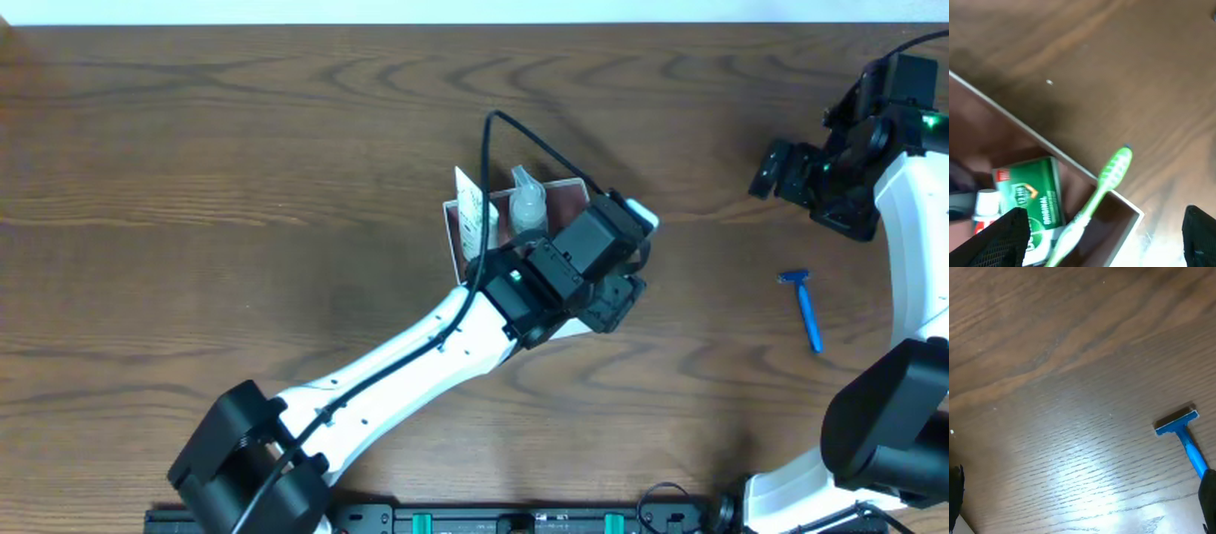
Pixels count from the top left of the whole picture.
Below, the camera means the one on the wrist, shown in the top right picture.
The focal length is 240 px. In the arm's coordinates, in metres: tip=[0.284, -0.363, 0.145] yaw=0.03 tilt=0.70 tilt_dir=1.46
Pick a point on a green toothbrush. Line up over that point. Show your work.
Green toothbrush: at (1100, 191)
Spot straight below the gripper: (1080, 203)
Error right in the image: about 0.007 m
Error up in the image: about 0.012 m
Image right, in the arm's axes = (cos(yaw), sin(yaw)) = (cos(0.03), sin(0.03)) = (1.000, 0.030)
Image up, in the arm's axes = (-sin(yaw), cos(yaw)) = (-0.030, 1.000)
Move = error right * image right + error up * image up = 0.007 * (1.000, 0.030) + 0.012 * (-0.030, 1.000) = (0.007, 0.012) m
Goal = tip + move = (0.284, -0.363) + (0.007, 0.012) = (0.291, -0.351) m
Distance to move = sqrt(0.007^2 + 0.012^2) = 0.014 m
Lined up before moving (within 0.02 m)? 0.014 < 0.02, so yes
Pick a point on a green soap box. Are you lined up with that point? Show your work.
Green soap box: at (1035, 204)
Spot straight below the gripper: (1080, 203)
Error right in the image: about -0.039 m
Error up in the image: about 0.000 m
Image right, in the arm's axes = (cos(yaw), sin(yaw)) = (cos(0.03), sin(0.03)) = (1.000, 0.030)
Image up, in the arm's axes = (-sin(yaw), cos(yaw)) = (-0.030, 1.000)
Move = error right * image right + error up * image up = -0.039 * (1.000, 0.030) + 0.000 * (-0.030, 1.000) = (-0.039, -0.001) m
Goal = tip + move = (0.284, -0.363) + (-0.039, -0.001) = (0.245, -0.364) m
Distance to move = sqrt((-0.039)^2 + (-0.001)^2) = 0.039 m
Lined up (within 0.02 m)? 0.039 >= 0.02, so no
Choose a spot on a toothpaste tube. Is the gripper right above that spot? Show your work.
Toothpaste tube: at (982, 215)
Spot straight below the gripper: (1080, 203)
Error right in the image: about -0.081 m
Error up in the image: about -0.009 m
Image right, in the arm's axes = (cos(yaw), sin(yaw)) = (cos(0.03), sin(0.03)) = (1.000, 0.030)
Image up, in the arm's axes = (-sin(yaw), cos(yaw)) = (-0.030, 1.000)
Move = error right * image right + error up * image up = -0.081 * (1.000, 0.030) + (-0.009) * (-0.030, 1.000) = (-0.081, -0.011) m
Goal = tip + move = (0.284, -0.363) + (-0.081, -0.011) = (0.203, -0.374) m
Distance to move = sqrt((-0.081)^2 + (-0.011)^2) = 0.082 m
Lined up (within 0.02 m)? 0.082 >= 0.02, so no
